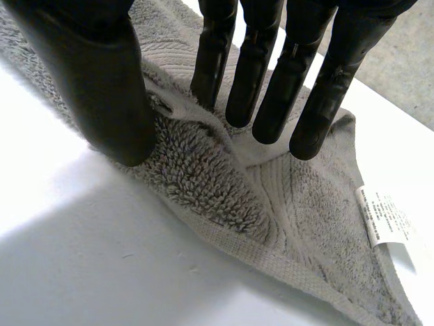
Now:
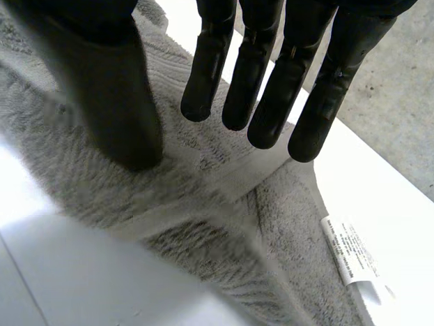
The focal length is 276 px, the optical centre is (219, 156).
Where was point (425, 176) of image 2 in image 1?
[410, 99]
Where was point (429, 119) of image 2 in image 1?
[409, 48]
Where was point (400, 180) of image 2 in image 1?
[388, 105]
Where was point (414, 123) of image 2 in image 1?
[396, 54]
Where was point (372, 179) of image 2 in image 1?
[363, 104]
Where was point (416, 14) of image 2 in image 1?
out of view
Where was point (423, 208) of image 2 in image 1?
[409, 125]
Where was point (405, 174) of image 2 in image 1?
[392, 101]
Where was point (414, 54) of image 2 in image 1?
out of view
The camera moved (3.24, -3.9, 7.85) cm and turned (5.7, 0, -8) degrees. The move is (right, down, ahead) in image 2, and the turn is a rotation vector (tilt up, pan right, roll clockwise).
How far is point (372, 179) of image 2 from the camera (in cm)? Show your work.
Same point in image 1: (363, 104)
Lens distortion: small
Without the rotation = (363, 104) rotated by (-5.7, 0, 8) degrees = (365, 152)
Parallax in y = 152 - 179 = -27 px
Pixels from centre = 152 - 156 = -4 px
Depth = (focal length · move down - pixels from centre · move ahead) / parallax = (276 · (-3.9) - (-4) · 7.85) / (-27) = (-1076.4 - (-31.4)) / (-27) = -1045 / (-27) = 38.7 cm
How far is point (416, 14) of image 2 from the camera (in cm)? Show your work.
Same point in image 1: out of view, so can't triangulate
Estimated depth ≈ 43.6 cm
